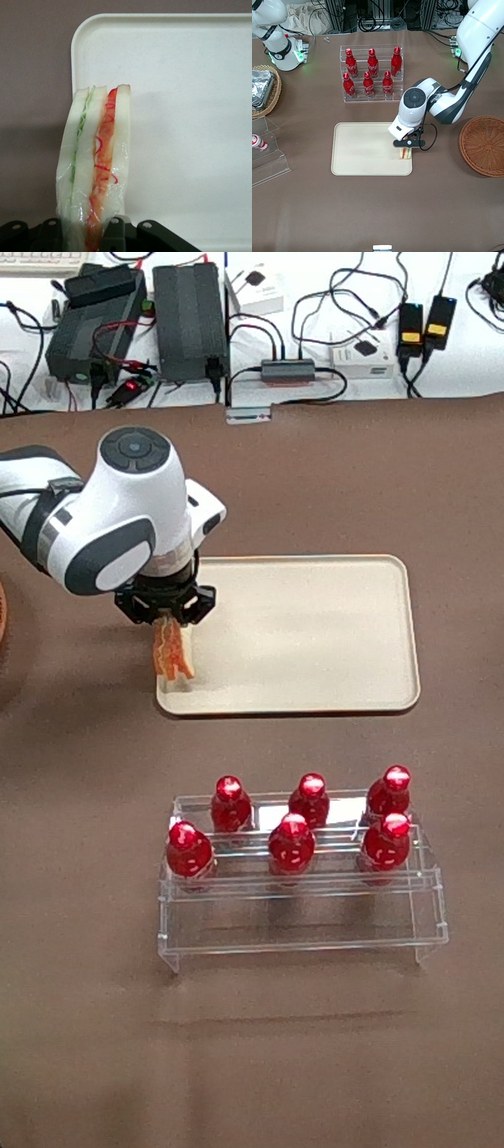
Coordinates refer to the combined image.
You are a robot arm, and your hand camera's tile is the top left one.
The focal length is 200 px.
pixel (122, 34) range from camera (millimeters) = 219
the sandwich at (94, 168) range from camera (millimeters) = 128
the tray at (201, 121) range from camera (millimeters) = 232
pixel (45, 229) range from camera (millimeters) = 106
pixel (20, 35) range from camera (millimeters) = 214
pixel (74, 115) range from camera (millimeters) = 149
